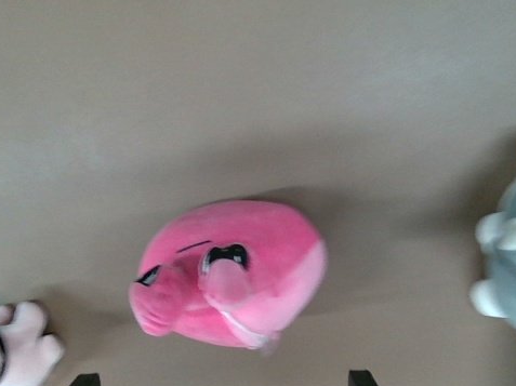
<question>Up or down from the gripper's aim in the wrist cam: how far to the pink toy at (230, 273)?</question>
<answer>Up 1.1 centimeters</answer>
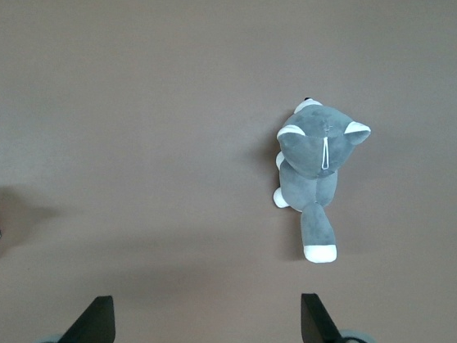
<question>Up or down from the gripper's aim in the wrist cam: how far to the toy at (318, 137)?
(A) up 9.3 centimeters
(B) down 9.3 centimeters</question>
<answer>(A)</answer>
